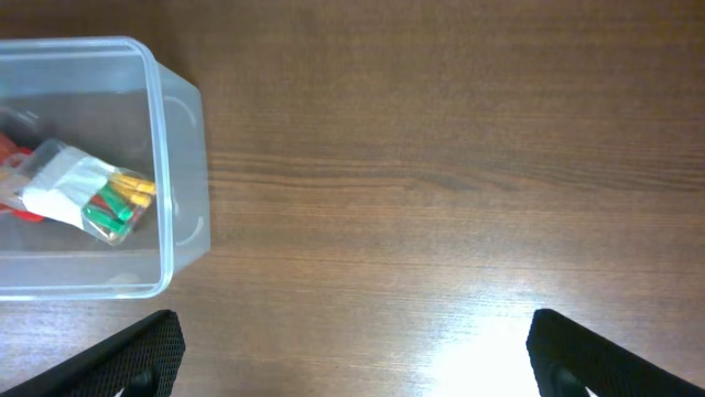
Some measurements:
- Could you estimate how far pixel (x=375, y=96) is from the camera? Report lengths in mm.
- Roughly 339 mm.
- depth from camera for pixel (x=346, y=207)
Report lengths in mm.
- Roughly 348 mm.
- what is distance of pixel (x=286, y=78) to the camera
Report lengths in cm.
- Roughly 34 cm.
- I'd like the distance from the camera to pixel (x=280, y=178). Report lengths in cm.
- Roughly 35 cm.
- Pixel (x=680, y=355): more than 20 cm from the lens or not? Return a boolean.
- True
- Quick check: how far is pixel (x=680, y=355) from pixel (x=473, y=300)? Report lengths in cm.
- Roughly 21 cm.
